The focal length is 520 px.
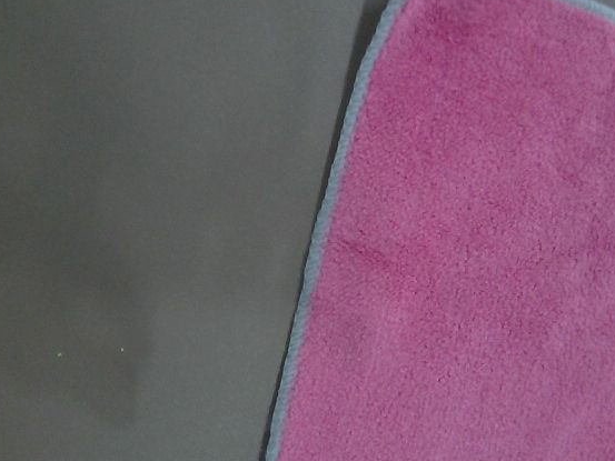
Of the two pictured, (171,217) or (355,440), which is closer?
(171,217)

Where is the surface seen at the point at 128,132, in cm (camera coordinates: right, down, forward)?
(-6.0, -3.3, 17.5)

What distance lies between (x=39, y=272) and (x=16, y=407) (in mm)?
47

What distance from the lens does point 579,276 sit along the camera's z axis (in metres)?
0.225

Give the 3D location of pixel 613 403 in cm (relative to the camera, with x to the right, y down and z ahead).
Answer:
(14.2, 8.0, 23.6)

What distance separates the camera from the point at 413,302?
0.204 m

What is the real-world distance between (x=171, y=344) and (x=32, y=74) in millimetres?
101

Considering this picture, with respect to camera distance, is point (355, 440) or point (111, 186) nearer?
point (111, 186)

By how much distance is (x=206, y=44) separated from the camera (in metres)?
0.179

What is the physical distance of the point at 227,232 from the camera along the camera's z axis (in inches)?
7.33

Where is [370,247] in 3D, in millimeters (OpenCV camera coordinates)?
(24, 6, 198)

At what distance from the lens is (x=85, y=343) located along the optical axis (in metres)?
0.177

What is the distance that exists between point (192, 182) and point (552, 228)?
150mm

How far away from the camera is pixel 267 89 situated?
18.5 cm

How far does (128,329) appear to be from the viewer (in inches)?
7.11

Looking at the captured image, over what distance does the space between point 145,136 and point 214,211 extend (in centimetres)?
3.4

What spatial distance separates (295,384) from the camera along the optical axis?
0.196 metres

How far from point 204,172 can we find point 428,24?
0.337 feet

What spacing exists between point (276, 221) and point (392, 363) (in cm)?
7.3

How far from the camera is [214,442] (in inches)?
7.57
